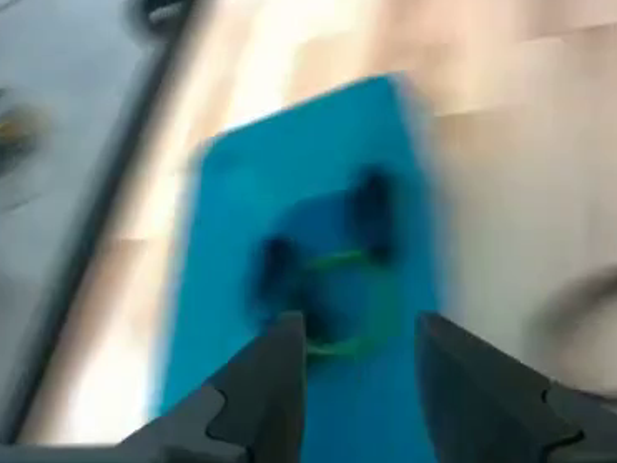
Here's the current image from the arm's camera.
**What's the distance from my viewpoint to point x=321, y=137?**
Roughly 293 mm

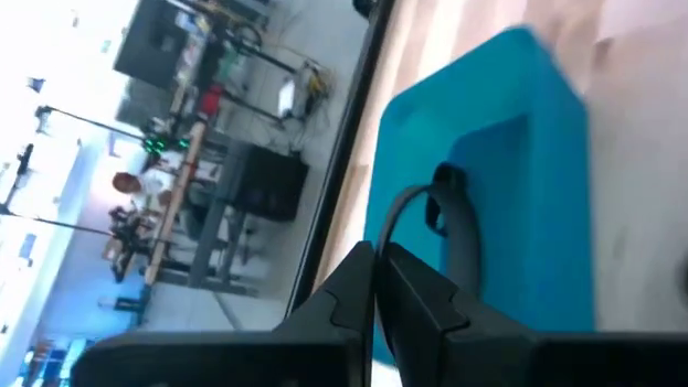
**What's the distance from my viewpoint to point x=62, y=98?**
Roughly 3350 mm

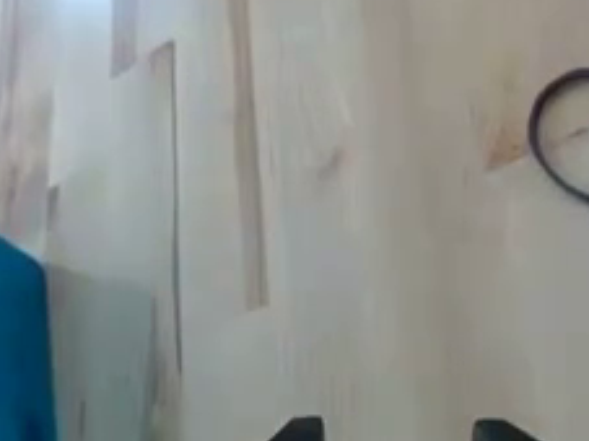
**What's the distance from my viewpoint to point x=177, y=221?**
Roughly 350 mm

